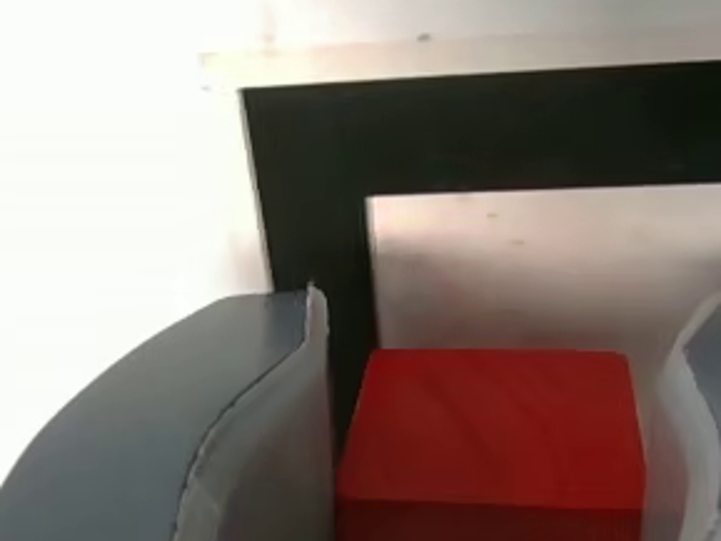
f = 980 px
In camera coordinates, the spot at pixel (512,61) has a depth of 5.6 inches.
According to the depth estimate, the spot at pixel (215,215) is 6.3 inches from the camera.
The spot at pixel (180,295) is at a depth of 6.6 inches.
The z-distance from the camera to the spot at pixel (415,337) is 6.6 inches.
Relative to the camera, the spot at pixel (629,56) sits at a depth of 5.5 inches.
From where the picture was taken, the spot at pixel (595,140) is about 5.8 inches away.
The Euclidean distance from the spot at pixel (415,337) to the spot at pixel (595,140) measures 1.7 inches.
